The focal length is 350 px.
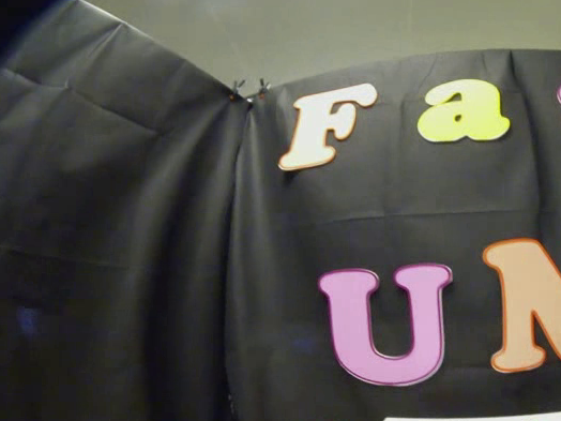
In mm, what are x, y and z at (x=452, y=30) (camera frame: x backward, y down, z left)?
(-1137, -899, -572)

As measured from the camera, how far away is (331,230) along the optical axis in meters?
0.807

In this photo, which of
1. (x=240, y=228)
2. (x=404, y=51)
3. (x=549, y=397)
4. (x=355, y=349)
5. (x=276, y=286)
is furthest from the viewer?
(x=404, y=51)

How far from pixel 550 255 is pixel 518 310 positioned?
0.148 m

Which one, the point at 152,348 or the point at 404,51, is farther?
the point at 404,51

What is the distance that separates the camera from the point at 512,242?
1.825ft

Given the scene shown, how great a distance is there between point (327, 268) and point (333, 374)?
279 mm

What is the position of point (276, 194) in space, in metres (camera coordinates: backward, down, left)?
(-0.935, -0.049, 0.012)

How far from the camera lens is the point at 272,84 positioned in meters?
1.236

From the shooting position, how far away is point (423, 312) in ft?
2.018

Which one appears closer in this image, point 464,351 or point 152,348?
point 464,351

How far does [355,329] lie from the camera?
68.7 centimetres

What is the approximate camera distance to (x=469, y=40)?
3.674 ft

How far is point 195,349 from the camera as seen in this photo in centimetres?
77.0

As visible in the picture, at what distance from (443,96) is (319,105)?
35.7cm

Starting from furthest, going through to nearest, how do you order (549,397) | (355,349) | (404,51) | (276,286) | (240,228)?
(404,51), (240,228), (276,286), (355,349), (549,397)

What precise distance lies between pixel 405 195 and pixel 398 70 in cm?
47.9

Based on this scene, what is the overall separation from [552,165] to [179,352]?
3.250ft

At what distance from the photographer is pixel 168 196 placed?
847mm

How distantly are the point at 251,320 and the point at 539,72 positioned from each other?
1.072m

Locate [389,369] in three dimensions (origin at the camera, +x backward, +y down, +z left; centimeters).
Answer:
(-61.7, 37.5, -20.8)

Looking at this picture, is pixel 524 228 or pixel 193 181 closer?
pixel 524 228

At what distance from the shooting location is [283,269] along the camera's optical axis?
0.843 metres
